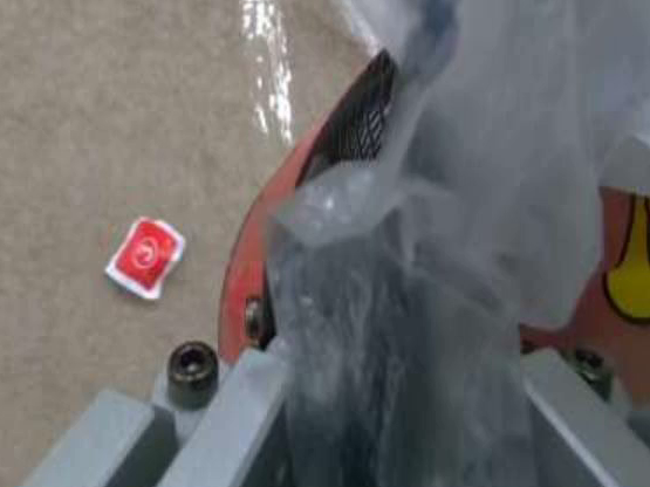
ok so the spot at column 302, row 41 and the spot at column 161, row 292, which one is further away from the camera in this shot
Probably the spot at column 302, row 41.
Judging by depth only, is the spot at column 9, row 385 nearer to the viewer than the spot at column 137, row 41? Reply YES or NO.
YES.
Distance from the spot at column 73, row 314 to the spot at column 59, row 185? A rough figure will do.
approx 8 centimeters
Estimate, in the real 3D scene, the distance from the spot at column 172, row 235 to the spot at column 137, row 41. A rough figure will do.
Roughly 16 centimeters.
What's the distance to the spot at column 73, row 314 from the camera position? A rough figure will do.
I'd say 44 centimeters.
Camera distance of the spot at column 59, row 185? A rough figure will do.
That's 46 centimeters.
